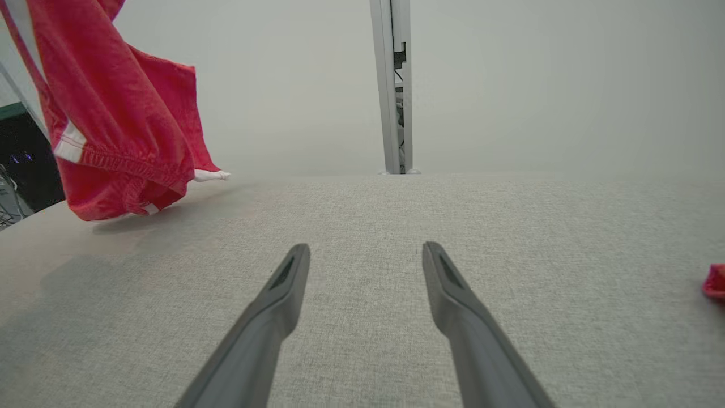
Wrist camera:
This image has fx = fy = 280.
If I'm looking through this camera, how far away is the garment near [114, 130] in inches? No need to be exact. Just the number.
9

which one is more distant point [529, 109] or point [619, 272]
point [529, 109]

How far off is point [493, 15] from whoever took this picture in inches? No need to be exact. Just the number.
19

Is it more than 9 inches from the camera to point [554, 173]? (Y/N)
Y

